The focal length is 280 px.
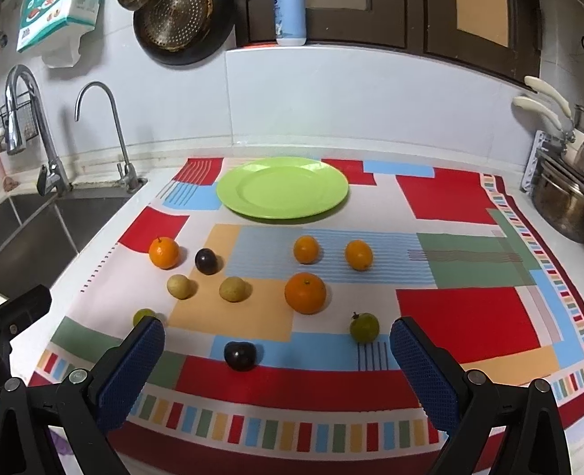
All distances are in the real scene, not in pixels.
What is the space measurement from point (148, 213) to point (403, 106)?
0.511 meters

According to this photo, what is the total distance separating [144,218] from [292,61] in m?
0.384

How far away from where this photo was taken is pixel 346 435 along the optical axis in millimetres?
170

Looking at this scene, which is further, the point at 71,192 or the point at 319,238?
the point at 71,192

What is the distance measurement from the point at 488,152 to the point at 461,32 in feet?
0.923

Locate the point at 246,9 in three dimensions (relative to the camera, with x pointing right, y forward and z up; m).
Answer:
(-0.087, 0.423, 0.475)

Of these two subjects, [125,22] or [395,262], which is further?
[125,22]

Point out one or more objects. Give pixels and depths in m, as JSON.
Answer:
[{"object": "wall", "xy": [176, 95], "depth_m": 0.492}, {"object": "empty green plate", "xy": [283, 188], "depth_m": 0.468}, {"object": "colourful patterned mat", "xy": [465, 322], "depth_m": 0.248}]

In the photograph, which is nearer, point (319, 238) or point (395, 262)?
point (395, 262)

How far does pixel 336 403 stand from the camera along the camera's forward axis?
193mm

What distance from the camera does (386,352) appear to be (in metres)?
0.230

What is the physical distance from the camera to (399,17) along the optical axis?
0.404m

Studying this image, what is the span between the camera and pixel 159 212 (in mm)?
409

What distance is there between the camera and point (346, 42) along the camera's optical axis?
0.458m

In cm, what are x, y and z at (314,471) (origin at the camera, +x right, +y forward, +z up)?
(2.0, 14.6, -17.0)

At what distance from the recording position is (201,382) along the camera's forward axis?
0.674 ft

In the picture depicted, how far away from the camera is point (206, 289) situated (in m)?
0.292

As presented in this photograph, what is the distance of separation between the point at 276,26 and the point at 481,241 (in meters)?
0.520
